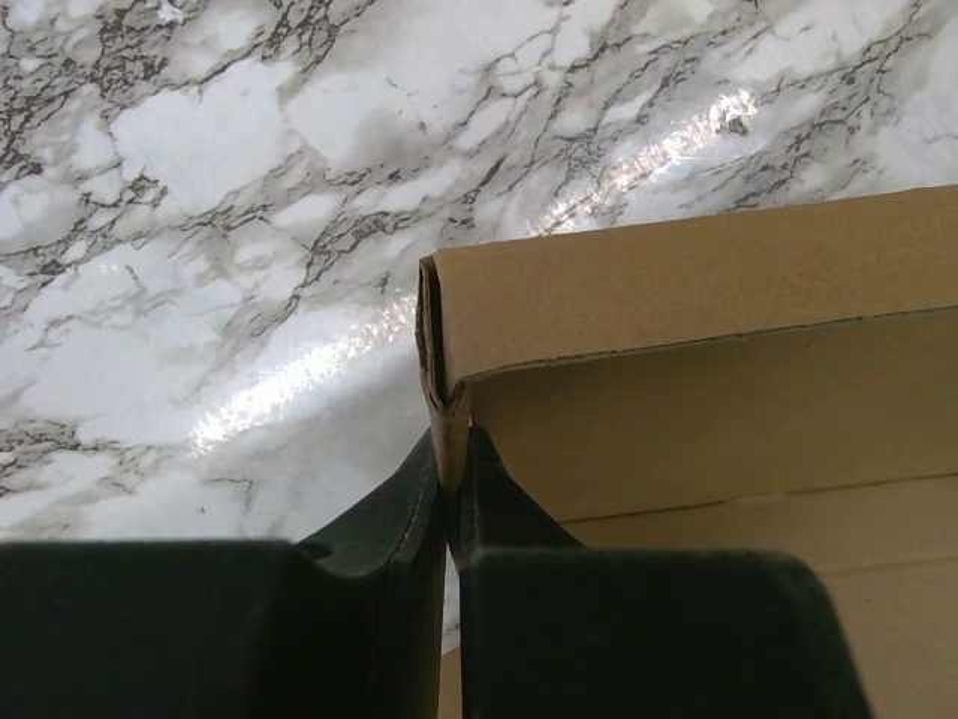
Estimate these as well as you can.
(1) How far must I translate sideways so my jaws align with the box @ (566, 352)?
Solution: right by 1.9 cm
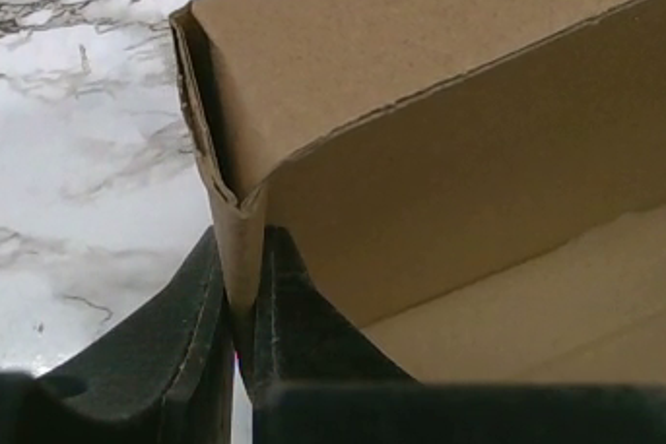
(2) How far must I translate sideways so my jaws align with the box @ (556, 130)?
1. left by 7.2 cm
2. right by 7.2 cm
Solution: 2
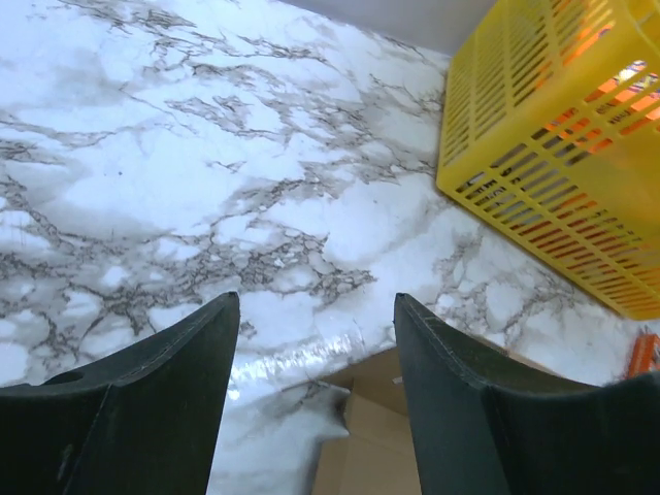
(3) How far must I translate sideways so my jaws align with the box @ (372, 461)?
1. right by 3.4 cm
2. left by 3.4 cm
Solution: 1
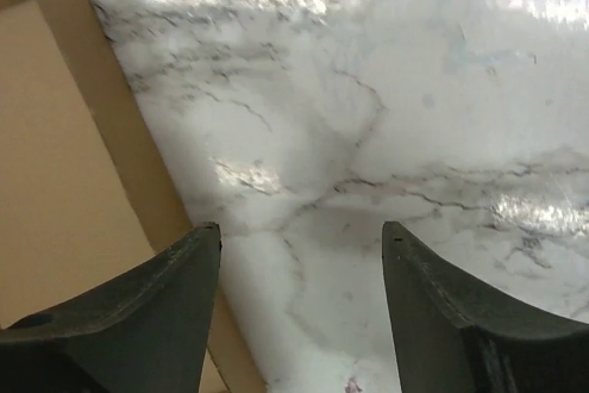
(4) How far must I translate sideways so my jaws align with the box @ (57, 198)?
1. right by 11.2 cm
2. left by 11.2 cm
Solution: 2
